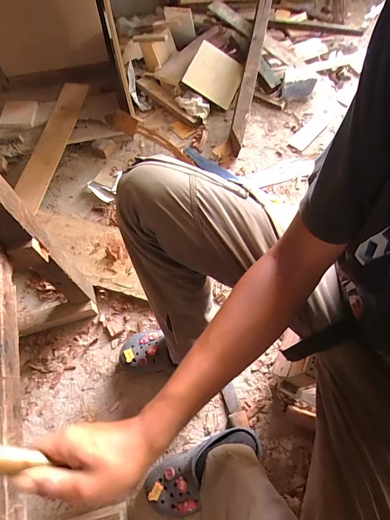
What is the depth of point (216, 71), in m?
1.190
